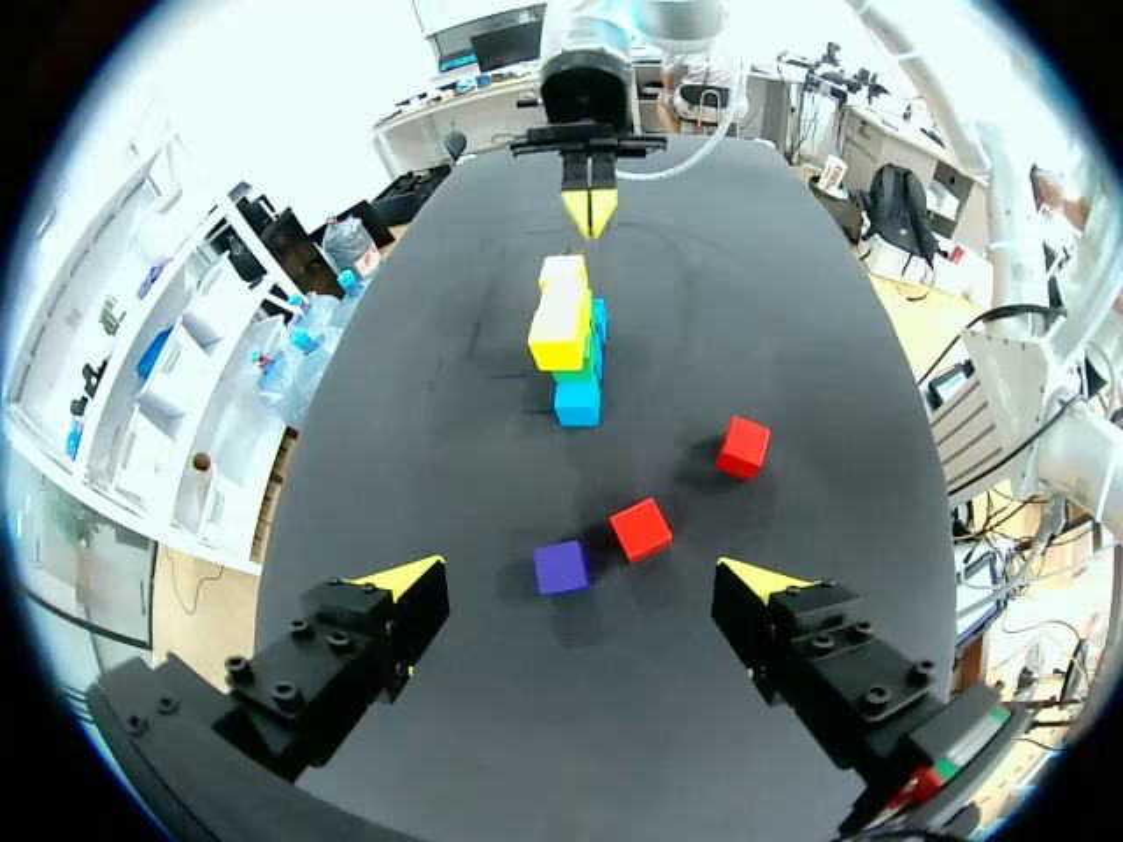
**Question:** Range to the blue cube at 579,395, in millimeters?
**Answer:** The camera is 272 mm from the blue cube at 579,395.

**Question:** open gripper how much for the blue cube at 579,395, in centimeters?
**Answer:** About 3.4 cm across.

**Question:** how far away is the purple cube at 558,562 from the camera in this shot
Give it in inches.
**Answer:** Estimated at 8.7 in.

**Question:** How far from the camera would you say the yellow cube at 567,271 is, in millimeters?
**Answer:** Around 254 mm.

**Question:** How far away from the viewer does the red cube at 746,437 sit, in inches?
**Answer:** I'd say 9.4 in.

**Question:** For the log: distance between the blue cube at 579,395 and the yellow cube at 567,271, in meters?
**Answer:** roughly 0.094 m

